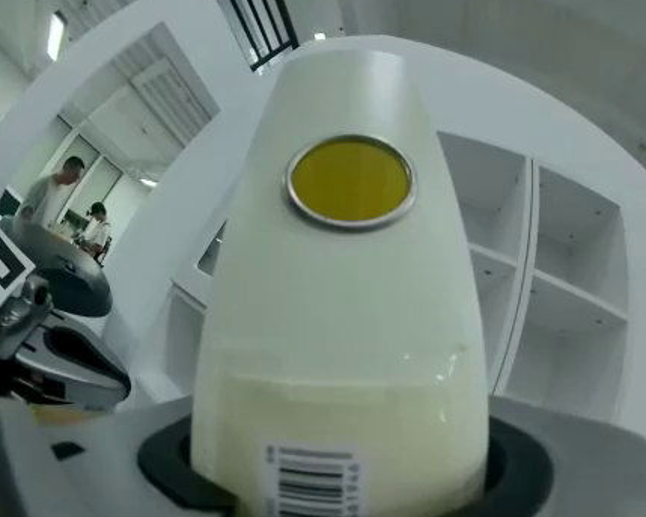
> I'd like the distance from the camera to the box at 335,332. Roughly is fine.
49 mm
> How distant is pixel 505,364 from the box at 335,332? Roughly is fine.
394 mm
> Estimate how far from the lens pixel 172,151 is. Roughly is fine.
2835 mm
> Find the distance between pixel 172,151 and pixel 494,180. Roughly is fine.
3753 mm
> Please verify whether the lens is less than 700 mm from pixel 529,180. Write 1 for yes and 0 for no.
1
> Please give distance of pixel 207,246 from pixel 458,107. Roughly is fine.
1175 mm
